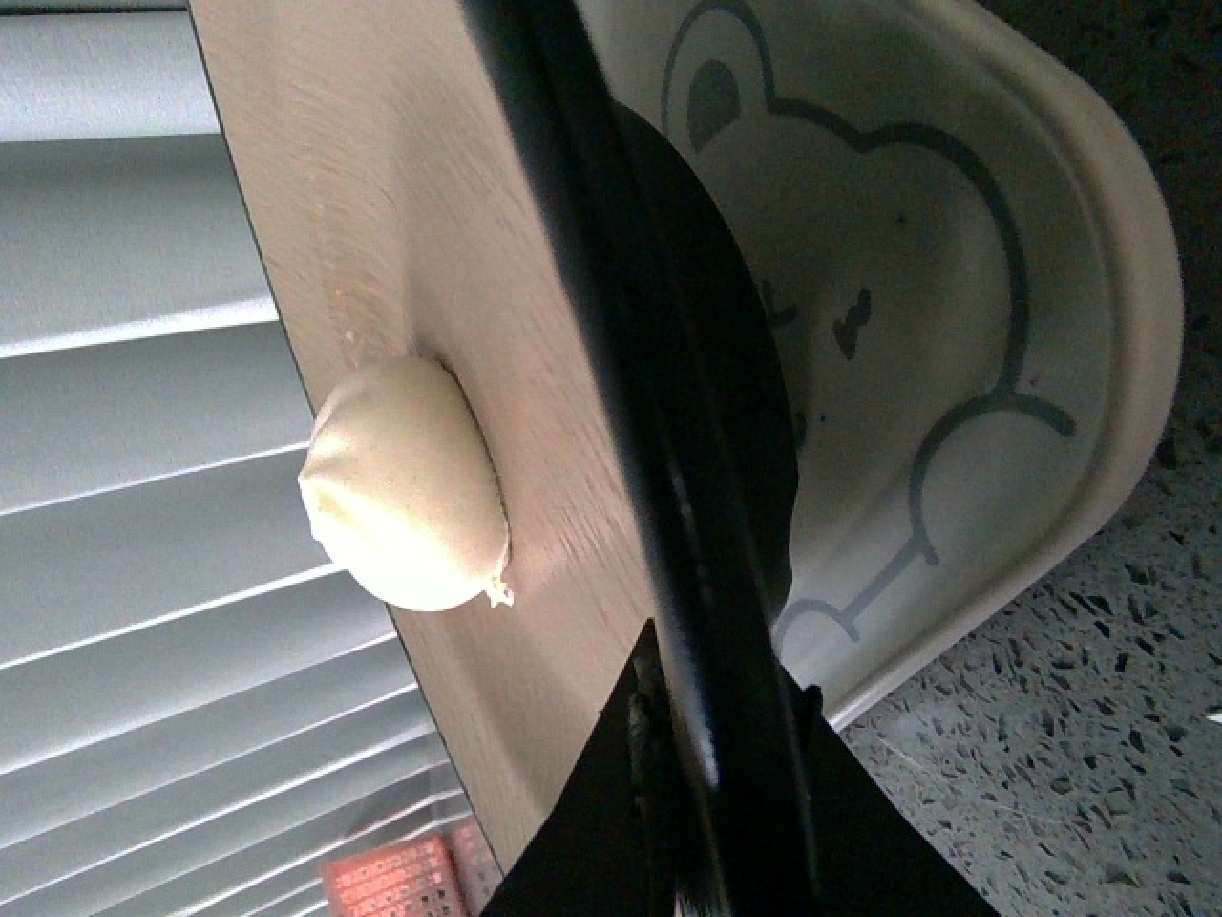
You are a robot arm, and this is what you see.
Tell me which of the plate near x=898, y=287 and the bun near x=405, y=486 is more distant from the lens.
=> bun
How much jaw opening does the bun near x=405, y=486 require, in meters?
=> 0.042
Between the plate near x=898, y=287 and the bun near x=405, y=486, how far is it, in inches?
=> 4.3
